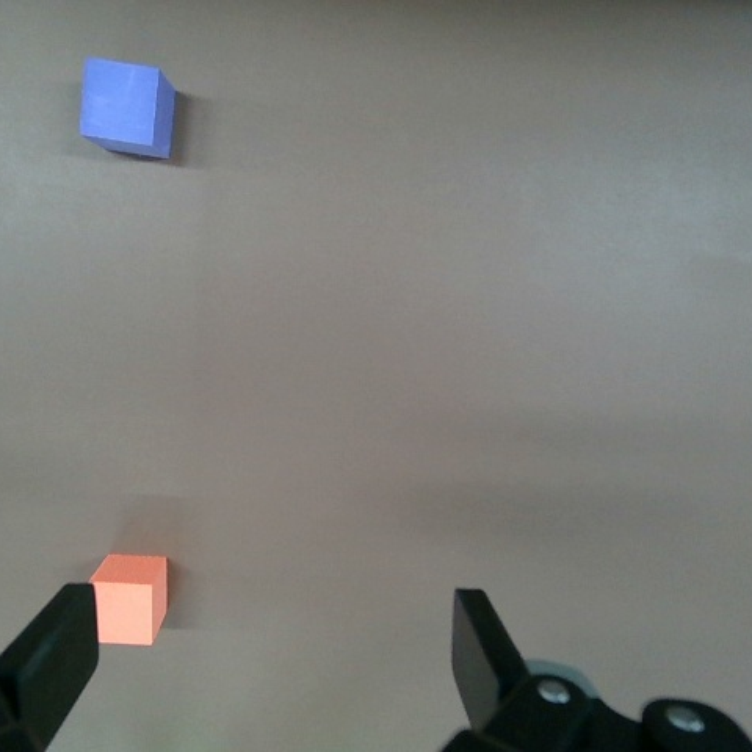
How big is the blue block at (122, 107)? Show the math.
Physical size ≈ 7.4 cm
Endpoints: (82, 103), (173, 113)
Apparent size = √((173 − 82)² + (113 − 103)²) = 92 px
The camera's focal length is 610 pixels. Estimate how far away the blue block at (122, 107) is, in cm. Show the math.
Depth = focal length × physical size / apparent size = 610 × 7.4 / 92 = 49.1 cm
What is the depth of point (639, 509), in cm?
63.0
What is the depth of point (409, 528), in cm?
62.7
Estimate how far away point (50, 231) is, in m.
0.564
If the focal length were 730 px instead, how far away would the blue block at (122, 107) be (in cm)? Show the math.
Depth = focal length × physical size / apparent size = 730 × 7.4 / 92 = 58.7 cm
